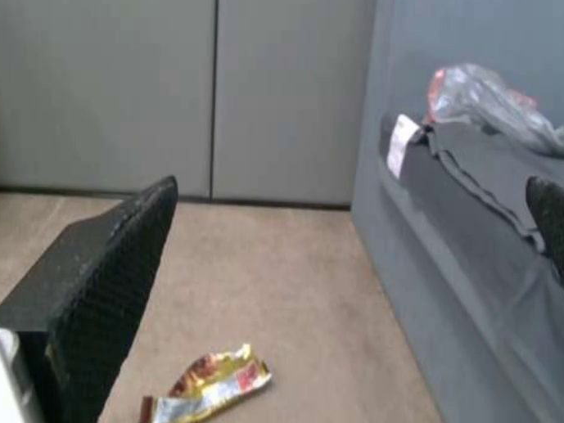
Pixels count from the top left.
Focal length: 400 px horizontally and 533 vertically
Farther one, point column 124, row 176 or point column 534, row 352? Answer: point column 124, row 176
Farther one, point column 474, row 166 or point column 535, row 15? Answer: point column 535, row 15
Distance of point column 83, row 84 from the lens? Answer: 108.9 cm
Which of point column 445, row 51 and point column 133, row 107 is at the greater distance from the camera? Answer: point column 133, row 107
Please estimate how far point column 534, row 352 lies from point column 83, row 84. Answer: 110.1 cm
